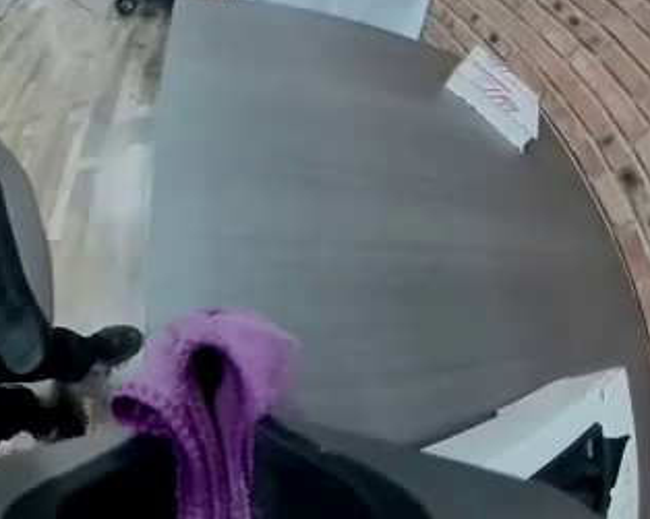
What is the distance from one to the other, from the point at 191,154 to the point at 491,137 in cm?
46.6

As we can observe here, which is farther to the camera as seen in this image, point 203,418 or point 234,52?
point 234,52

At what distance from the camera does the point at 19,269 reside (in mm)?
66

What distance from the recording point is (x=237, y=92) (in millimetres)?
307

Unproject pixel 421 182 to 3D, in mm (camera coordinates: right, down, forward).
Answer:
(107, -82, 351)

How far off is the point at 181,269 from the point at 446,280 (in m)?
0.235

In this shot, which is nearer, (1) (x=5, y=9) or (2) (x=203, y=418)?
(2) (x=203, y=418)

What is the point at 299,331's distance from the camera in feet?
0.715

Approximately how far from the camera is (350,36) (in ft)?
1.577

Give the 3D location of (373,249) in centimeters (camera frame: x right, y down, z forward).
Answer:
(4.2, -0.9, 27.9)

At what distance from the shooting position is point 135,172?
1031mm

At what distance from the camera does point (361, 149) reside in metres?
0.336

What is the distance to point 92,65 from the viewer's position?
47.05 inches

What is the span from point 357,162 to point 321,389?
222mm

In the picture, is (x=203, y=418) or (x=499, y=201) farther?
(x=499, y=201)

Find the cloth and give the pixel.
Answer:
[220,364]

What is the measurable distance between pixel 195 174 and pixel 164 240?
2.72 inches

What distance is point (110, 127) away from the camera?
1076mm
